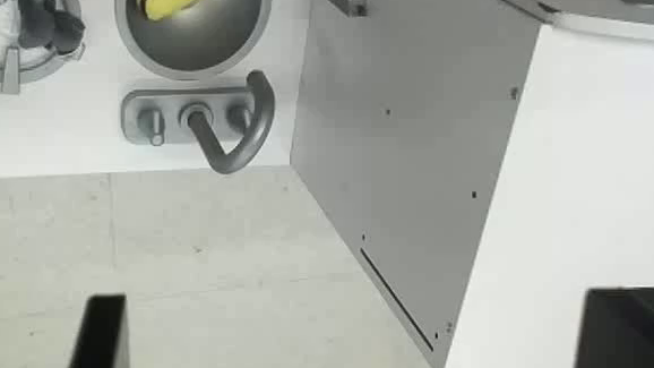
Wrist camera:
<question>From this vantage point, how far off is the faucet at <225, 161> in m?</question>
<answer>0.85 metres.</answer>
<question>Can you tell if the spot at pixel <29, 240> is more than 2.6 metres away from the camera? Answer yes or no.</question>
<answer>No.</answer>
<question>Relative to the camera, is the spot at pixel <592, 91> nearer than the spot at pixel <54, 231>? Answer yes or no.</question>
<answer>Yes.</answer>
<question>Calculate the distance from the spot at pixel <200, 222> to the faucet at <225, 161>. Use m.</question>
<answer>0.68 metres.</answer>
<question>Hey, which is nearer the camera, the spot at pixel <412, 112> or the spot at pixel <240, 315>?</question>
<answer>The spot at pixel <412, 112>.</answer>
